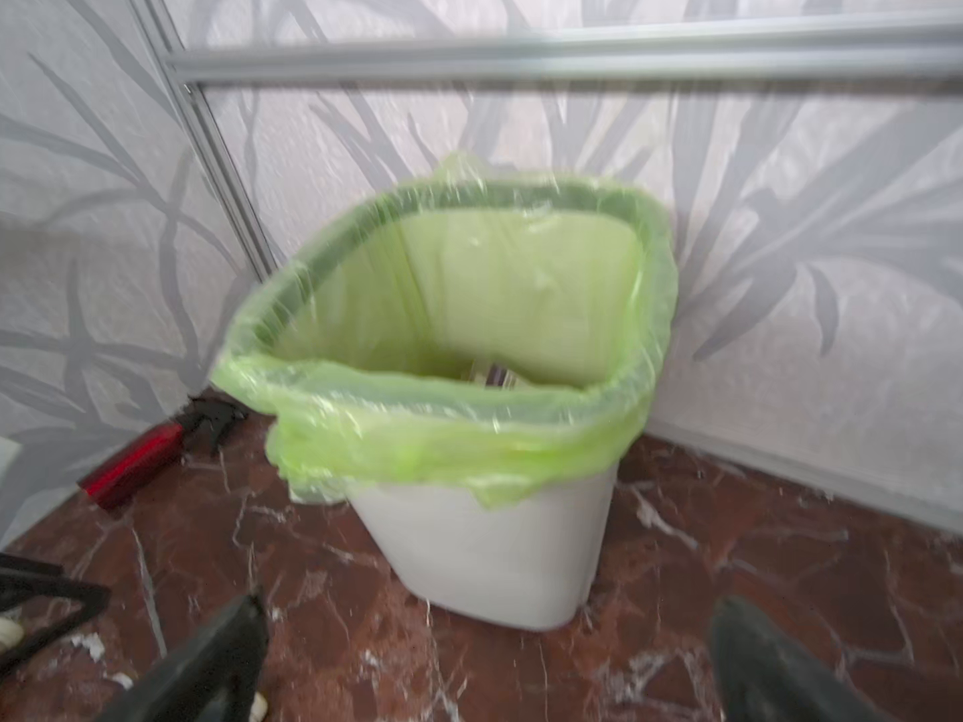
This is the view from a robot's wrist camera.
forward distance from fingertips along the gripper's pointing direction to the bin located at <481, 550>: 15.8cm
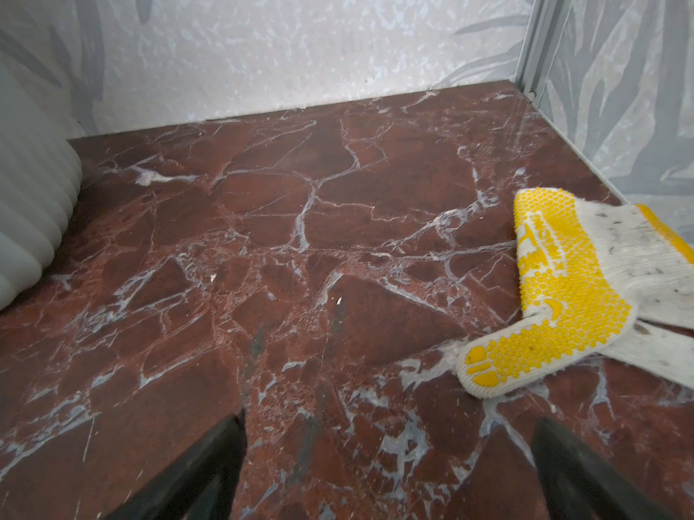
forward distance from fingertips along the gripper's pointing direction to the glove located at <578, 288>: 9.4cm
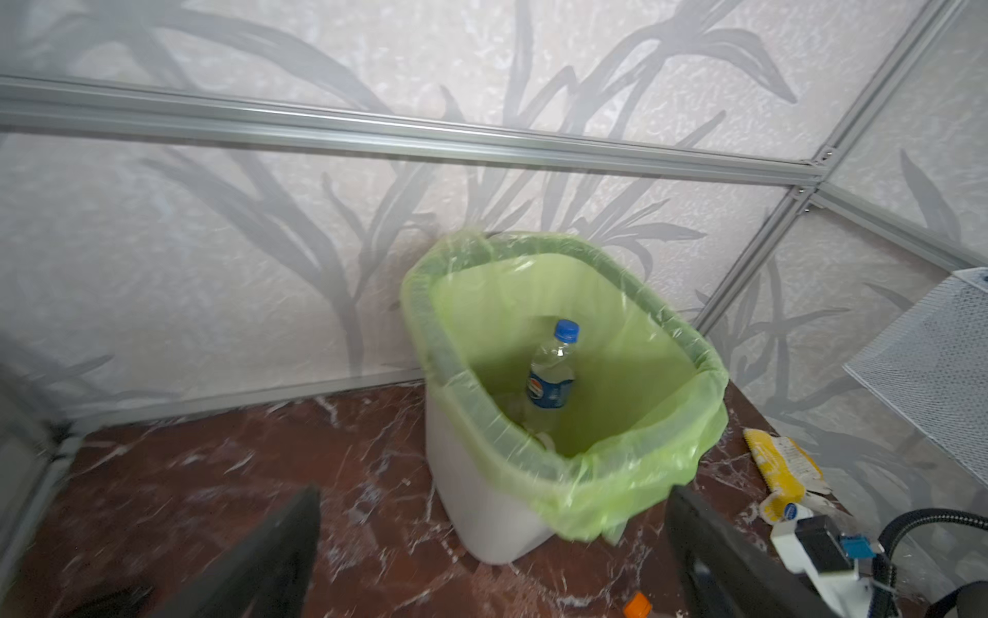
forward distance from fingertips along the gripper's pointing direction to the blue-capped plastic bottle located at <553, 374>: 28.8cm
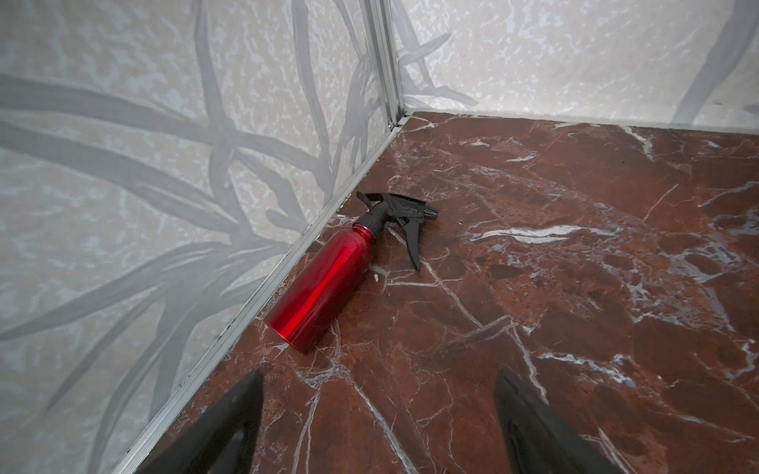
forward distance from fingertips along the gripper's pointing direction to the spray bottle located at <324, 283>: 13.1cm
